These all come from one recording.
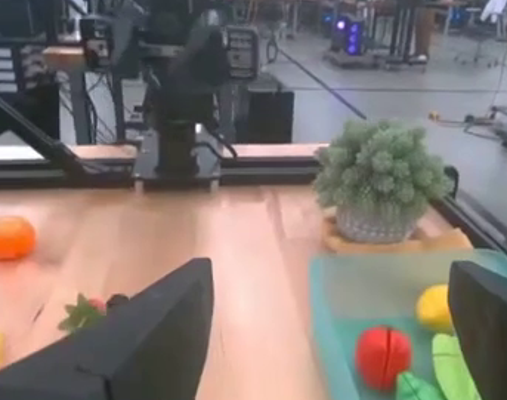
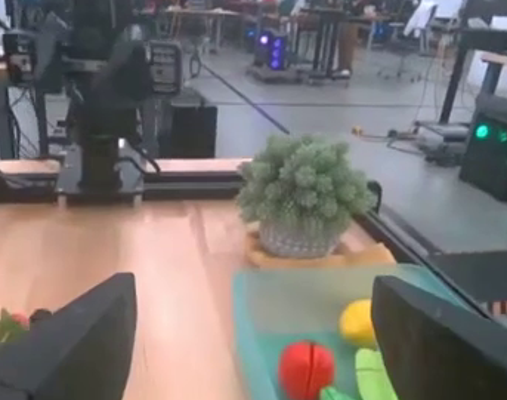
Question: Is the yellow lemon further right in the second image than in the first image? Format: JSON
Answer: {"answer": "no"}

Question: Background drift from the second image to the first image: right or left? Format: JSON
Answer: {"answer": "right"}

